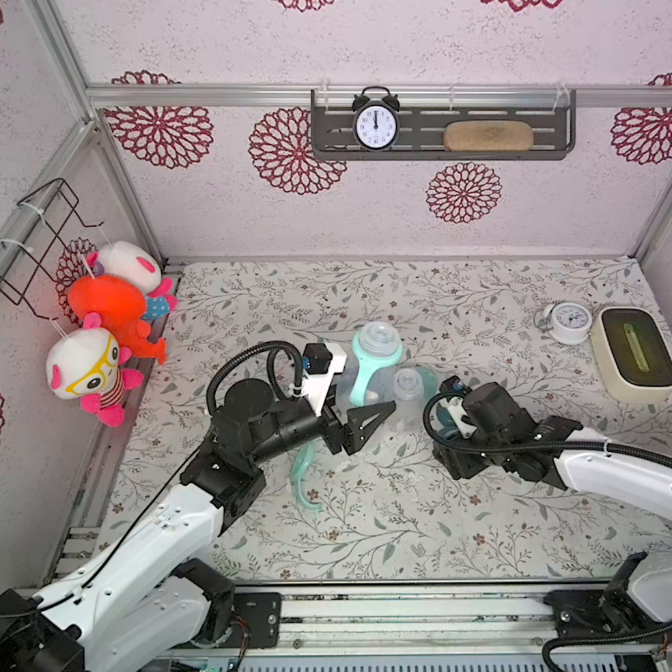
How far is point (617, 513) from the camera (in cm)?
86.1
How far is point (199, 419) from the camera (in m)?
0.971
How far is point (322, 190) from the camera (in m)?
1.136
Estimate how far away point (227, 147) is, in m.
1.046
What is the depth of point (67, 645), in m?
0.406
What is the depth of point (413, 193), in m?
1.144
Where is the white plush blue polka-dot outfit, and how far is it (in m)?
(126, 261), 0.955 m
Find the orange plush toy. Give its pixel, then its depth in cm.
(119, 304), 92.7 cm
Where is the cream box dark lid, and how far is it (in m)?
(634, 357), 0.987 m
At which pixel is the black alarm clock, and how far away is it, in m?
(375, 125), 0.917 m
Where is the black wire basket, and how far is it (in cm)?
(40, 216), 79.3 cm
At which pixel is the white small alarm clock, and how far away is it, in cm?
(571, 322), 107.0 cm
